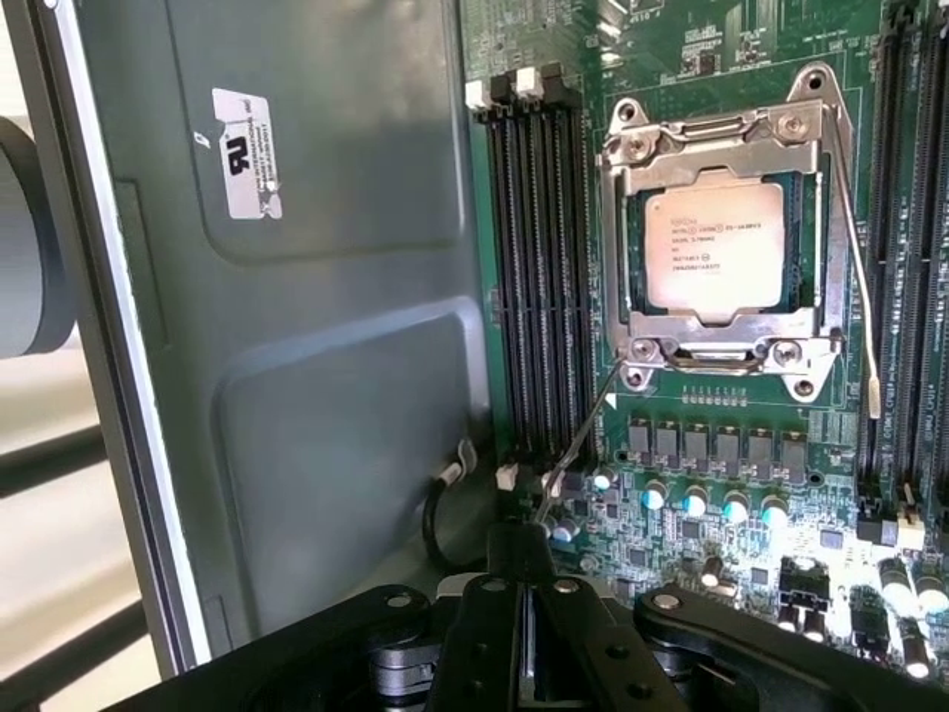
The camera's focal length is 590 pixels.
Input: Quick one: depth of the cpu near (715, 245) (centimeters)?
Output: Depth: 19.0 cm.
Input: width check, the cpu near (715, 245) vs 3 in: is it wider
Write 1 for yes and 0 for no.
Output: 0
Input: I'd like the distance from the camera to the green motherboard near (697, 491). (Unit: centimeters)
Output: 21.8 cm, roughly.
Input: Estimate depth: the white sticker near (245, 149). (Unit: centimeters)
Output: The white sticker near (245, 149) sits about 14.6 cm away.
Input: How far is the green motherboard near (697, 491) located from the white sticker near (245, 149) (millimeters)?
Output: I'd say 189 mm.
